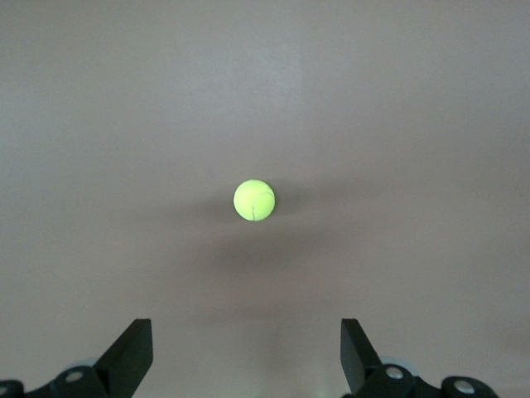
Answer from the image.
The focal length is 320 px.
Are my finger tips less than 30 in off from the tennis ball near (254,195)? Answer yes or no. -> Yes
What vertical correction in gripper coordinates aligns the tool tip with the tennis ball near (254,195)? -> 1.7 in up
